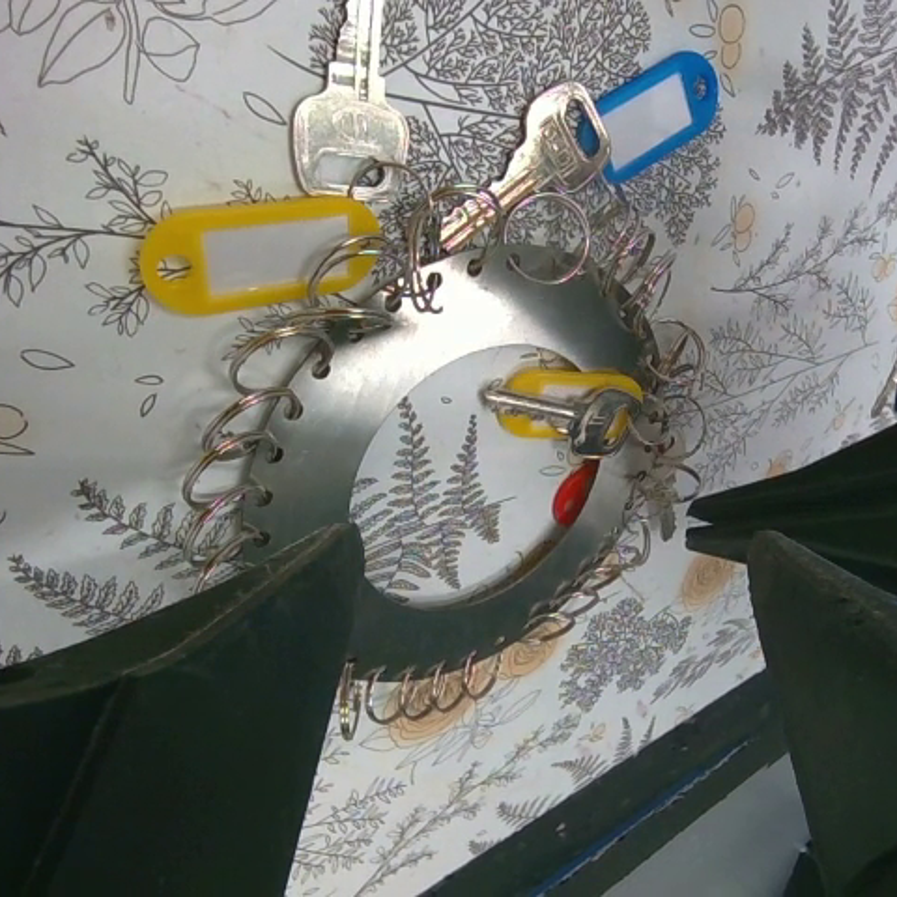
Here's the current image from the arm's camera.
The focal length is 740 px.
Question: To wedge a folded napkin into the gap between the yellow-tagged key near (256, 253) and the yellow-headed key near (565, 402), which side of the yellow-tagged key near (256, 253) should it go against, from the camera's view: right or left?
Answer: right

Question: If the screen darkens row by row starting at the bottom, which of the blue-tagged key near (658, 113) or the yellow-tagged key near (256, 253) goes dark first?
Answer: the yellow-tagged key

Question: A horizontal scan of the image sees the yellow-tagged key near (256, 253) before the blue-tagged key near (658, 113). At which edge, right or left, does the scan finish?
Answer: right

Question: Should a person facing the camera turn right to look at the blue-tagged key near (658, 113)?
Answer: no

